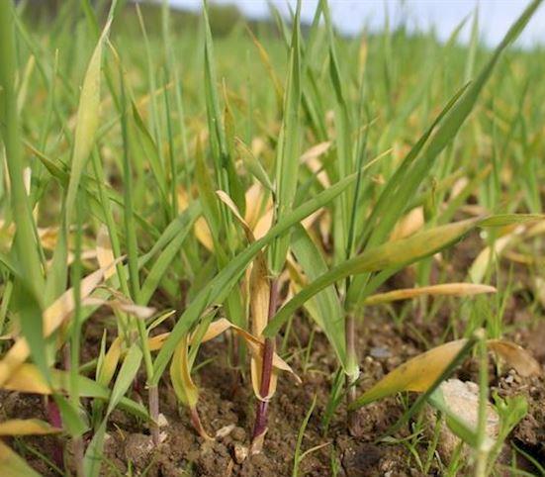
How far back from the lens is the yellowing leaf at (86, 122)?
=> 0.338 m
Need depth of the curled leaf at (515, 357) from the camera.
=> 0.367 m
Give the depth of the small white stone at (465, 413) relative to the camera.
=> 0.384 m
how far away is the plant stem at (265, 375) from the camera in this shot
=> 0.371 m
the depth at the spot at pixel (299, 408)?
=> 0.399 m
